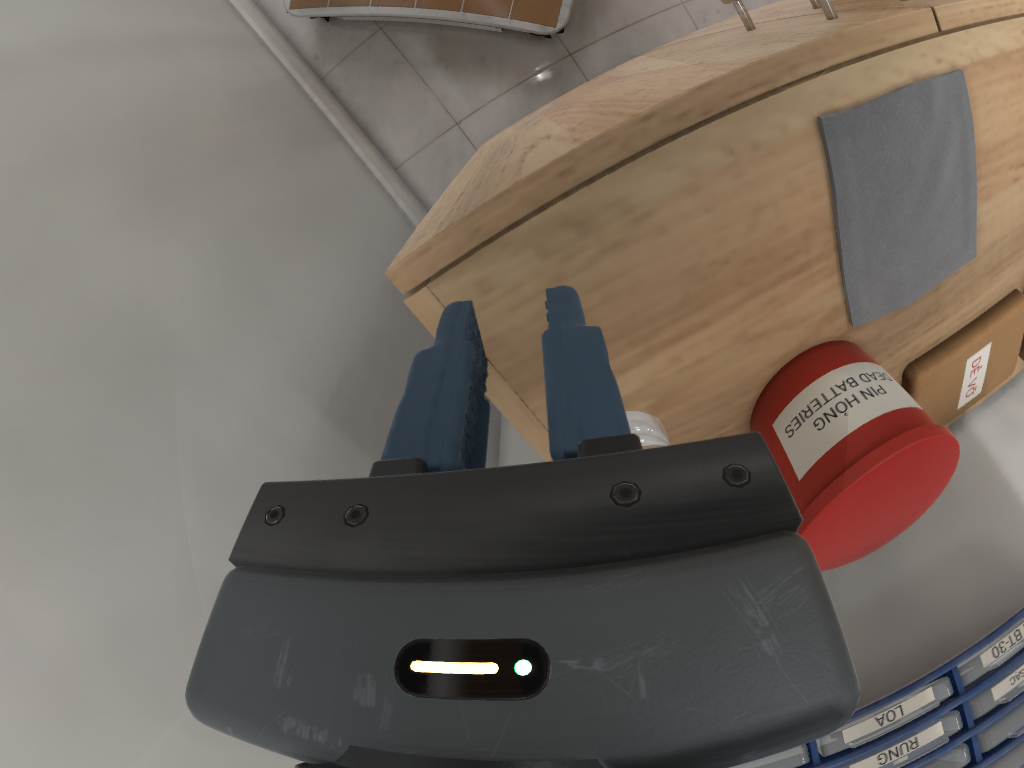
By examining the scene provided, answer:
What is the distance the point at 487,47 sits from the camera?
72.6cm

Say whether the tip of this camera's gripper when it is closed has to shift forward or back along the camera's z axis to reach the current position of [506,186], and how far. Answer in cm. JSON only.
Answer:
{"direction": "forward", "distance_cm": 5.3}

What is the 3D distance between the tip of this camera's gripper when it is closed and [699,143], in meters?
0.14

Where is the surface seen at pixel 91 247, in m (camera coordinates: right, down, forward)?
(-0.378, -0.123, 0.239)

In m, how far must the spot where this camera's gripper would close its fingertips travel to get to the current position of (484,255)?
0.09

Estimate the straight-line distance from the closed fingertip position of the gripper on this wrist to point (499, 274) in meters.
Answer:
0.09

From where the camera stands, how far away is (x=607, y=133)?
18.1 centimetres

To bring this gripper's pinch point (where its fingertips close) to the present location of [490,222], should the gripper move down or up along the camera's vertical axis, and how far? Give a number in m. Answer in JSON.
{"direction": "up", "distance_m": 0.064}

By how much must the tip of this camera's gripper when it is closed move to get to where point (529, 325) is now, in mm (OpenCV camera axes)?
(9, -14, 95)

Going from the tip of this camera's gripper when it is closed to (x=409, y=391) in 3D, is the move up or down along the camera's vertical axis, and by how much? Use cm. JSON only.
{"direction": "down", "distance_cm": 2.2}

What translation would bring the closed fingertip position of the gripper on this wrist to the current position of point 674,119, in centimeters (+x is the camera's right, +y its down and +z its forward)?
(7.9, -11.1, 2.1)

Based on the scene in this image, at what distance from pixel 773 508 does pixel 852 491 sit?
19.5 cm

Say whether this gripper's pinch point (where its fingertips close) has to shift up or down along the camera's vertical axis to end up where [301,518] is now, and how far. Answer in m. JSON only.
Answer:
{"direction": "down", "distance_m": 0.044}

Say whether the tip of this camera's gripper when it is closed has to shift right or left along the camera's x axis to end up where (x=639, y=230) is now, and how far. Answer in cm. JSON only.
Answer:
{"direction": "right", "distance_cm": 6.6}

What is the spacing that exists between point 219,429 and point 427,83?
2.766 feet

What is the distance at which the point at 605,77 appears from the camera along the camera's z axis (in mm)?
538

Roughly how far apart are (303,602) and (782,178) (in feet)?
0.87

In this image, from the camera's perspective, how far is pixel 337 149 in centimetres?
72.9

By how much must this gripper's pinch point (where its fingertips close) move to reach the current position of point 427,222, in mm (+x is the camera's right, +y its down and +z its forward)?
(-60, -93, 129)

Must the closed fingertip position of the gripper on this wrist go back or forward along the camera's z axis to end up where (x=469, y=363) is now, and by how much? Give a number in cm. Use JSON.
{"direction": "back", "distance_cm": 3.6}
